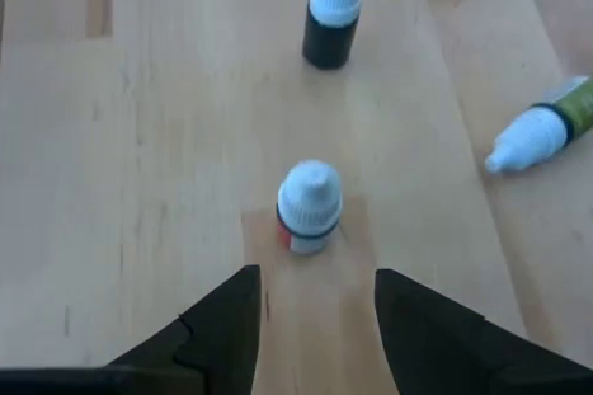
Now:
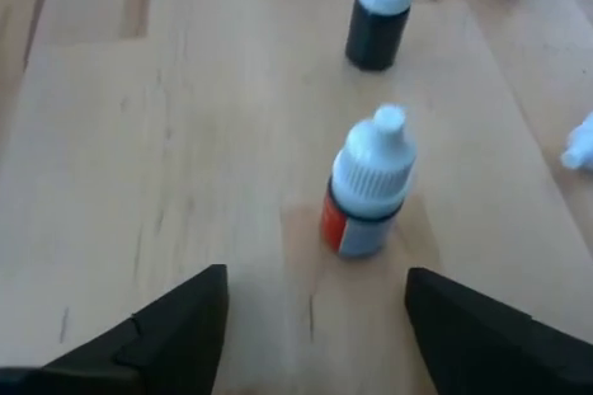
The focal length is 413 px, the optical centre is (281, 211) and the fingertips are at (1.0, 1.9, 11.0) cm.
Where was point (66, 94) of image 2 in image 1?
[41, 101]
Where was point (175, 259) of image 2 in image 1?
[154, 261]
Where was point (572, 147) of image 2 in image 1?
[494, 153]
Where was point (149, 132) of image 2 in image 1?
[121, 139]
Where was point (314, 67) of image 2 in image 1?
[273, 65]
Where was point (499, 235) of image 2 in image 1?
[427, 231]
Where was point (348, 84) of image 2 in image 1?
[305, 84]
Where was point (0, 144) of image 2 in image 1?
out of view
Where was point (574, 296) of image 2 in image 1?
[483, 283]
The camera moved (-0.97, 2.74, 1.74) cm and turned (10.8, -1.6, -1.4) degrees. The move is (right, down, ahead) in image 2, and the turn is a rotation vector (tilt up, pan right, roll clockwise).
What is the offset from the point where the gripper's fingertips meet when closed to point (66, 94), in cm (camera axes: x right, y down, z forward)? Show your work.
Same point in image 1: (41, 101)
Lens distortion: small
Corrected for the turn = (41, 101) rotated by (-10.8, 1.6, 1.4) degrees = (65, 177)
Shift in y = 177 - 94 = 83 px
Pixels from centre = 177 - 211 = -34 px
Depth = (focal length × move down - pixels from centre × move ahead) / shift = (413 × 2.74 - (-34) × 1.74) / 83 = (1131.62 - (-59.16)) / 83 = 1190.78 / 83 = 14.3 cm
Right of the camera = (x - centre x) × depth / focal length = (66 - 281) × 14.3 / 413 = -7.4 cm
Down from the camera = (y - centre y) × depth / focal length = (94 - 211) × 14.3 / 413 = -4.1 cm
From the fingertips = (right, down, depth) - fingertips = (-7.4, -4.1, 14.3) - (1.0, 1.9, 11.0) = (-8.4, -6.0, 3.3) cm
Would closing now pinch that exact spot? no
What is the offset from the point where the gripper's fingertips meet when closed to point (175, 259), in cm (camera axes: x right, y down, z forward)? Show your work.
Same point in image 1: (154, 261)
Lens distortion: small
Corrected for the turn = (154, 261) rotated by (-10.8, 1.6, 1.4) degrees = (159, 339)
Shift in y = 339 - 259 = 80 px
Pixels from centre = 339 - 211 = 128 px
Depth = (focal length × move down - pixels from centre × move ahead) / shift = (413 × 2.74 - 128 × 1.74) / 80 = (1131.62 - 222.72) / 80 = 908.9 / 80 = 11.4 cm
Right of the camera = (x - centre x) × depth / focal length = (175 - 281) × 11.4 / 413 = -2.9 cm
Down from the camera = (y - centre y) × depth / focal length = (259 - 211) × 11.4 / 413 = 1.3 cm
From the fingertips = (right, down, depth) - fingertips = (-2.9, 1.3, 11.4) - (1.0, 1.9, 11.0) = (-3.9, -0.6, 0.4) cm
Would closing now pinch that exact spot? maybe
